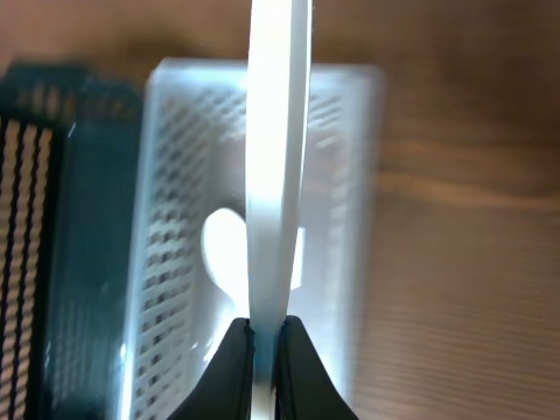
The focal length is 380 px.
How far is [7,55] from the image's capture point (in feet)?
1.068

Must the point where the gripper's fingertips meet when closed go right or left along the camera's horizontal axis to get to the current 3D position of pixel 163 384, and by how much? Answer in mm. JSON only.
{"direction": "left", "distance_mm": 77}

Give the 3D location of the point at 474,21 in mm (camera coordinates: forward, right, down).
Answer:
(275, 139, -135)

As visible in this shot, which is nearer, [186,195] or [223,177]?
[186,195]

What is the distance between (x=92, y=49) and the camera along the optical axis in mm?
314

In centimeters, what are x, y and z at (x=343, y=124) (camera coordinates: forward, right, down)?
(28.7, 4.7, -6.4)

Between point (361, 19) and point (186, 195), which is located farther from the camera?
point (361, 19)

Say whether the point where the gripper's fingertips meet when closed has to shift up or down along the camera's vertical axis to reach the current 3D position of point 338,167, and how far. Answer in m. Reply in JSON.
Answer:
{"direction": "up", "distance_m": 0.066}

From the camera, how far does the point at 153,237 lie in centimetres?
22.5

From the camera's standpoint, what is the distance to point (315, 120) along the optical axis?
0.288 m

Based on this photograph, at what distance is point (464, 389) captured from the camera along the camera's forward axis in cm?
27.5

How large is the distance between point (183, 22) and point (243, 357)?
30.2cm

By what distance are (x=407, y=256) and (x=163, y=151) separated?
0.609 feet

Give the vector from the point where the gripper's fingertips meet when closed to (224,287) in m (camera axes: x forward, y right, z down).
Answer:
(0.190, -0.037, 0.024)

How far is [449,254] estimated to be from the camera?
10.91 inches

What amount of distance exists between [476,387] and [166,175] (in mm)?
260

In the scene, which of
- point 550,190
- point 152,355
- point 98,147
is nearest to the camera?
point 152,355

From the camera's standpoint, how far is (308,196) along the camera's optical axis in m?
0.288

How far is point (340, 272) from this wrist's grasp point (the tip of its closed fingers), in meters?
0.199

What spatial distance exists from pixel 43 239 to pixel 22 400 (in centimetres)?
13.4

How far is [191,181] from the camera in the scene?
0.874 feet

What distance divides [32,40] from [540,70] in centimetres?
40.8

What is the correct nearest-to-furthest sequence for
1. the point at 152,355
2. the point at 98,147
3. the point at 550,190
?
the point at 152,355
the point at 550,190
the point at 98,147

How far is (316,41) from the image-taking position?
29.0 centimetres

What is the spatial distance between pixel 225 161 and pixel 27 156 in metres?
0.145

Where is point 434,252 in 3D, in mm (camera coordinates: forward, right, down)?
(278, 111, 31)

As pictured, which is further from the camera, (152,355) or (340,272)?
(340,272)
